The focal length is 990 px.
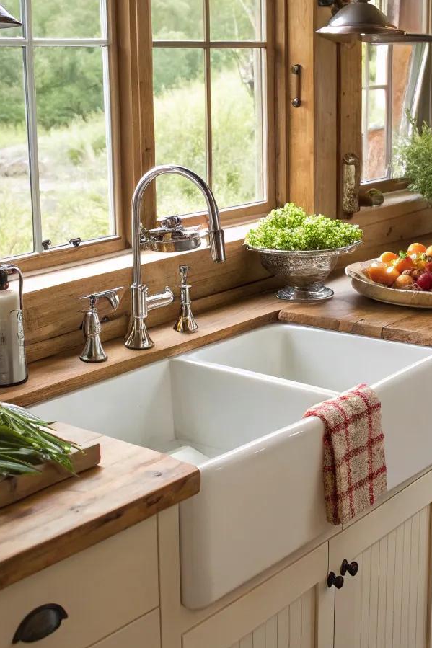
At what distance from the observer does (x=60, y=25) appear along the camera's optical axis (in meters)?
2.16

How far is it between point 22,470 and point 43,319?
2.20 ft

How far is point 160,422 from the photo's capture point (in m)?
2.22

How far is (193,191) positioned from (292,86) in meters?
0.45

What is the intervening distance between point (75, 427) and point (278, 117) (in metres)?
1.30

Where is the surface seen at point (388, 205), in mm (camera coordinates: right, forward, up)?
(557, 3178, 381)

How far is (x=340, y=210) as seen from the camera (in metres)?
2.91

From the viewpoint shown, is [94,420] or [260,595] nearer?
[260,595]

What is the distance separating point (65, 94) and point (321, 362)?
2.90 feet

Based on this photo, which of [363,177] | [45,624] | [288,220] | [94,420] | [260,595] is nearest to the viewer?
[45,624]

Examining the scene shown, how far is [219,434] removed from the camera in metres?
2.19

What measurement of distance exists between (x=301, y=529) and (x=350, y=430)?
194 mm

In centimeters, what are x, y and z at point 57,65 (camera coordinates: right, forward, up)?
(-35, 217, 57)

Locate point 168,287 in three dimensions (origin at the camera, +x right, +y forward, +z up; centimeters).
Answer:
(-11, 241, 9)

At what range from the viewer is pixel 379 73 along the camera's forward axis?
10.5ft

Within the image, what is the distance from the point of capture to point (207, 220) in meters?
2.60

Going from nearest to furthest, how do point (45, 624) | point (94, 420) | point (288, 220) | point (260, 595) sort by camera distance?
point (45, 624)
point (260, 595)
point (94, 420)
point (288, 220)

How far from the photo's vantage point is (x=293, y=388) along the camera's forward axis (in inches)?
79.5

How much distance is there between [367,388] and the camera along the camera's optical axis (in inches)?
73.7

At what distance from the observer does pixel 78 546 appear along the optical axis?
138 centimetres

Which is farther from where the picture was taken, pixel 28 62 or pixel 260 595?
pixel 28 62

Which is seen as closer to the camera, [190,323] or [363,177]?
[190,323]

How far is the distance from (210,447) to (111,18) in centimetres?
101
